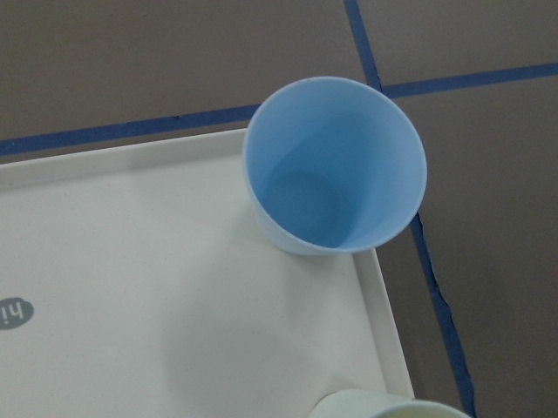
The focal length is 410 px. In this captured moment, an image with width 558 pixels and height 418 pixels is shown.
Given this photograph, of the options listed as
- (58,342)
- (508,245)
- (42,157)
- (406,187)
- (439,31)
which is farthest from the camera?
(439,31)

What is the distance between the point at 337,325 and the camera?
0.228 meters

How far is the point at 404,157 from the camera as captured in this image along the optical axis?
0.605 feet

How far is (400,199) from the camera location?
0.606ft

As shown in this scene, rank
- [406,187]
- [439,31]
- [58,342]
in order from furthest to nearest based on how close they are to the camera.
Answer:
[439,31] > [58,342] > [406,187]

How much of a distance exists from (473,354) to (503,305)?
0.120ft

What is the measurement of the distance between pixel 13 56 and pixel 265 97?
15.8 cm

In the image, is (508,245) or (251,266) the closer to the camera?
(251,266)

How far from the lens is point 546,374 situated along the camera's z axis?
9.46 inches

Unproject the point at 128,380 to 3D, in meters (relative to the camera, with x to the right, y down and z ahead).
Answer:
(-0.079, 0.089, 0.211)

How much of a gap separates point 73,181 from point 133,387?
0.118 meters

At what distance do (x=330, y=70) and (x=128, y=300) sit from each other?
0.631ft

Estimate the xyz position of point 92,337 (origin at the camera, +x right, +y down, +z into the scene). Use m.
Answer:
(-0.099, 0.067, 0.214)

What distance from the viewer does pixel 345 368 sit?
224mm

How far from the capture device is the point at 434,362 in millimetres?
234

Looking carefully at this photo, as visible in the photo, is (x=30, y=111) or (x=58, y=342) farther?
(x=30, y=111)

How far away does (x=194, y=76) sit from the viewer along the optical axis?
261 mm

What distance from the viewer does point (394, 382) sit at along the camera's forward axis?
0.224 meters

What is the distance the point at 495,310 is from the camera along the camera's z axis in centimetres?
24.6

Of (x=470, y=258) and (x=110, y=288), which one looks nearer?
(x=110, y=288)

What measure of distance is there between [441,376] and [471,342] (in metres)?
0.028

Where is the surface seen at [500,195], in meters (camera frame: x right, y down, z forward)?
(0.145, -0.010, 0.266)

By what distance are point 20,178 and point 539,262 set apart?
317 mm
